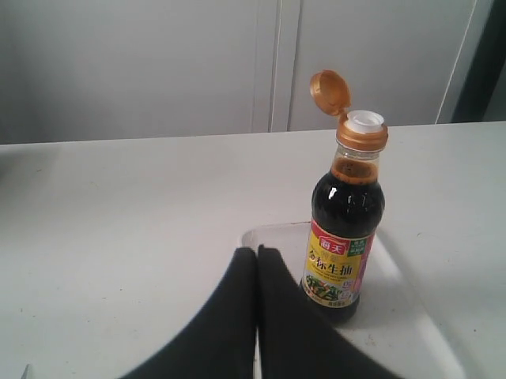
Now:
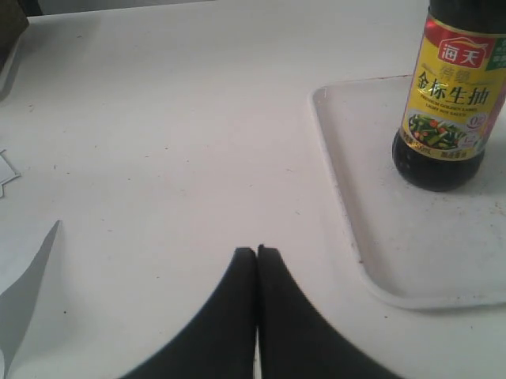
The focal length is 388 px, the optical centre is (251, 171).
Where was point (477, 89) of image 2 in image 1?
[344, 266]
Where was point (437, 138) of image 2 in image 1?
[324, 293]
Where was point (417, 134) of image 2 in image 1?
[312, 288]
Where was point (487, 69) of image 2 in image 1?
[348, 255]
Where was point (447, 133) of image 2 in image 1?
[330, 290]
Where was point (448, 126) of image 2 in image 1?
[330, 286]
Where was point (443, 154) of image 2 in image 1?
[329, 303]
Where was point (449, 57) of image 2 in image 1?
[325, 246]
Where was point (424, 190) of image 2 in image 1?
hidden
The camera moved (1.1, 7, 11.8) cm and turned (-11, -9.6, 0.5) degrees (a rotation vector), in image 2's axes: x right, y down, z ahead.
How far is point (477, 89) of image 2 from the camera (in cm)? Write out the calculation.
Match in image 1: (344, 266)
Lens distortion: small
With the camera's turn undone = (344, 266) rotated by (11, 9.6, -0.5) degrees = (413, 192)
Shift in y = 192 − 89 = 103 px
Pixels from centre = 192 − 171 = 21 px
Depth = (focal length × move down − pixels from centre × move ahead) / shift = (388 × 7 − 21 × 11.8) / 103 = (2716 − 247.8) / 103 = 2468.2 / 103 = 24.0 cm
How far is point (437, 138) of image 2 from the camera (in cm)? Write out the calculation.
Match in image 1: (324, 293)
Lens distortion: small
With the camera's turn undone = (324, 293) rotated by (11, 9.6, -0.5) degrees = (391, 218)
Shift in y = 218 − 138 = 80 px
Pixels from centre = 218 − 171 = 47 px
Depth = (focal length × move down − pixels from centre × move ahead) / shift = (388 × 7 − 47 × 11.8) / 80 = (2716 − 554.6) / 80 = 2161.4 / 80 = 27.0 cm
